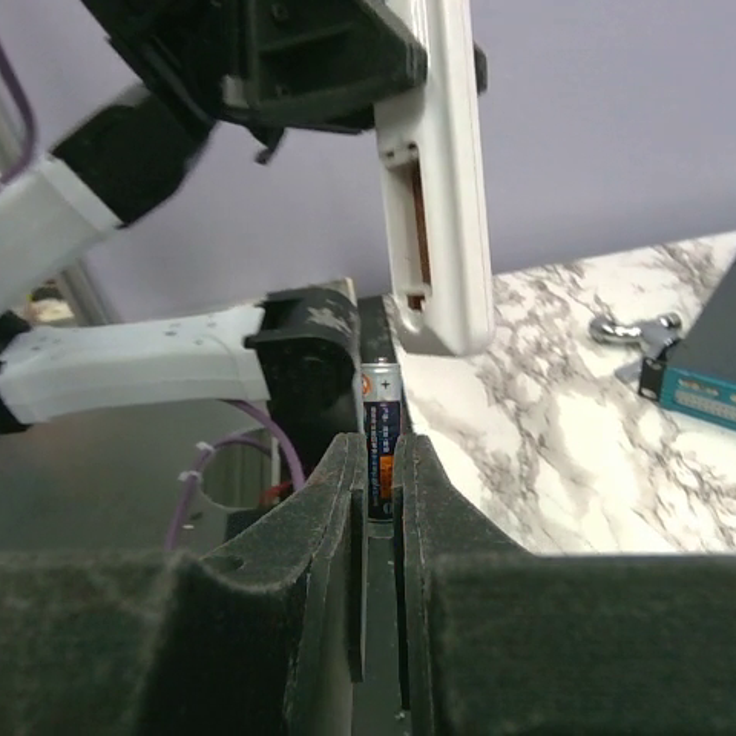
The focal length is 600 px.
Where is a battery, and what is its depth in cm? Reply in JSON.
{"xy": [381, 376], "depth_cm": 14.6}
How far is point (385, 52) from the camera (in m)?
0.20
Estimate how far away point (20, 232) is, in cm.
35.2
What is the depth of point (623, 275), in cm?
68.3
